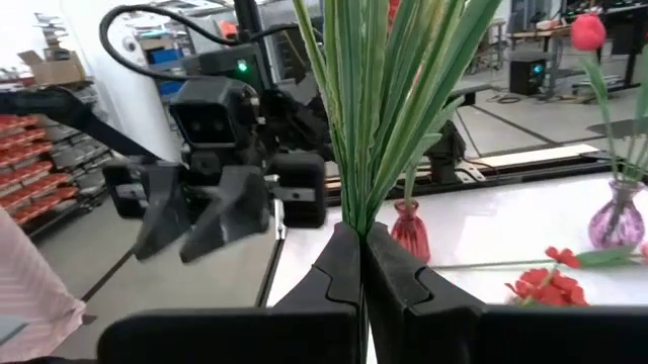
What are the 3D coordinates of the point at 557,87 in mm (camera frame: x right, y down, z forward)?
(2930, -1239, 4164)

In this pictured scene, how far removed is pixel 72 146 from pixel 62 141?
10.0 cm

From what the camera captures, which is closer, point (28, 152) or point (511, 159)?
point (511, 159)

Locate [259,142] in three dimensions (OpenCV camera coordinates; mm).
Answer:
(-64, -38, 301)

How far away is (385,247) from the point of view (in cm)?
8.5

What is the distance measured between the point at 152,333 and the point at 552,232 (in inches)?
26.66

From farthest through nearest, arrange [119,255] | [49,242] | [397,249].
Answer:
[49,242]
[119,255]
[397,249]

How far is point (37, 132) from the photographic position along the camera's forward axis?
3.044 m

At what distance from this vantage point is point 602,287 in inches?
17.44

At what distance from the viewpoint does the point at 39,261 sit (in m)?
1.723

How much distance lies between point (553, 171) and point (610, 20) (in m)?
4.302

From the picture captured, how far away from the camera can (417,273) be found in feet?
0.230

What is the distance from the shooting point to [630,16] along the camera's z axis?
349.6 cm

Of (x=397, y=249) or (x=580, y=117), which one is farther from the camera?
(x=580, y=117)

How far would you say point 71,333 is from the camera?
5.827 feet

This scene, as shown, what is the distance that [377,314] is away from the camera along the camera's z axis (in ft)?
0.264

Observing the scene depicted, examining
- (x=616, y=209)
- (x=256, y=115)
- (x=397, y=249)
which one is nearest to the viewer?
(x=397, y=249)

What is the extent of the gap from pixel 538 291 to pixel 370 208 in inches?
15.91

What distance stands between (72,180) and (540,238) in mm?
4026

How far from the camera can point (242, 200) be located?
0.779 ft

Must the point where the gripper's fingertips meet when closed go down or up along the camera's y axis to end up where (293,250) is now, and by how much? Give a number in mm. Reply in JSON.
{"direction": "down", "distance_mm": 114}

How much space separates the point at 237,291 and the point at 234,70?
174.1cm

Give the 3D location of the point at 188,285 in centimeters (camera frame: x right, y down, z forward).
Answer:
(-84.7, 61.5, 195.8)

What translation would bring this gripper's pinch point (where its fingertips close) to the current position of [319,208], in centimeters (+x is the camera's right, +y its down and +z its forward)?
(-1.9, 0.3, 17.2)

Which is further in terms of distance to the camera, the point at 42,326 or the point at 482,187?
the point at 42,326

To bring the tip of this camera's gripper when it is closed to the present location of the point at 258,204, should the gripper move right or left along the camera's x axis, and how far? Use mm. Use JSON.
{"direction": "left", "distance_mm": 65}

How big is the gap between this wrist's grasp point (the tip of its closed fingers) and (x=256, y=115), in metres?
0.202
